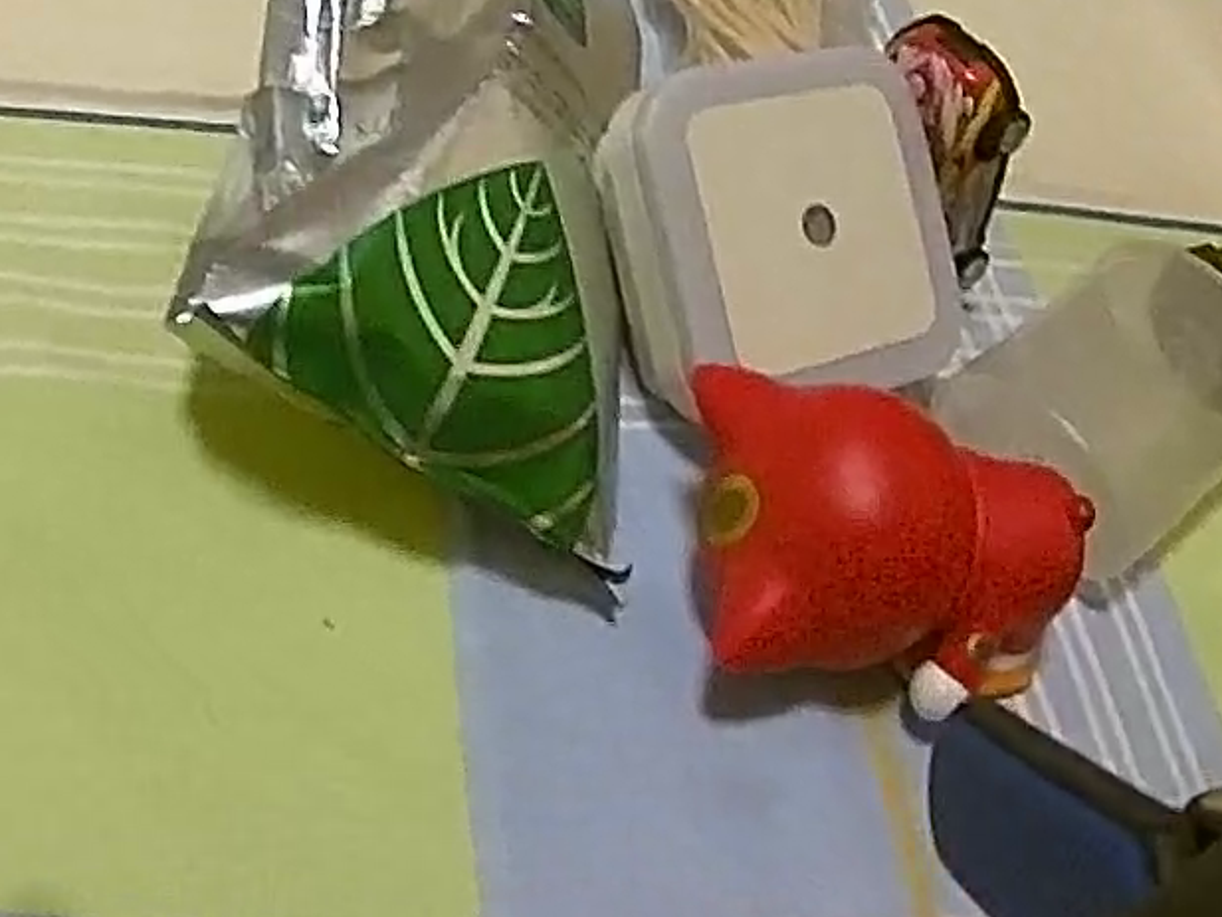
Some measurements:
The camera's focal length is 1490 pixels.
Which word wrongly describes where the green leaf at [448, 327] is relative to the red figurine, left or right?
right

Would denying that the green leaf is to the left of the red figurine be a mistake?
yes

